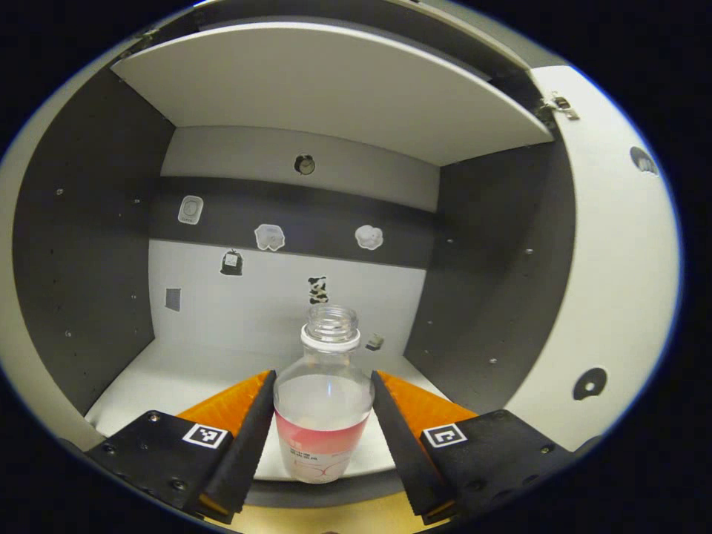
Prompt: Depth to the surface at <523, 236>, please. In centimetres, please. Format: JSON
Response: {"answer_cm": 22.6}

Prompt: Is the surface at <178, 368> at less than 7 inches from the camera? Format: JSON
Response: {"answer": false}

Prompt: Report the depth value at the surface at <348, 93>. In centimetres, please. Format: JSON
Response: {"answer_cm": 20.1}

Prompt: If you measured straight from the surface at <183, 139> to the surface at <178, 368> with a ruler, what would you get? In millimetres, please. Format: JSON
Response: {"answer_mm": 405}

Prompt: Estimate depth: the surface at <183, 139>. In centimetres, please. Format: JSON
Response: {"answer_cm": 24.8}

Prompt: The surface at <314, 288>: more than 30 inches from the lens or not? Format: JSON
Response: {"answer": false}

